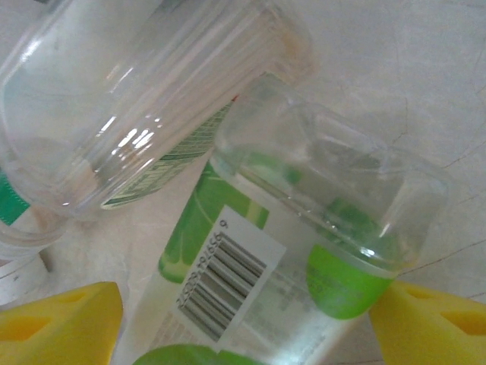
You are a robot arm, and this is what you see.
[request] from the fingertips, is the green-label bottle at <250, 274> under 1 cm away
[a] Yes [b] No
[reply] [b] No
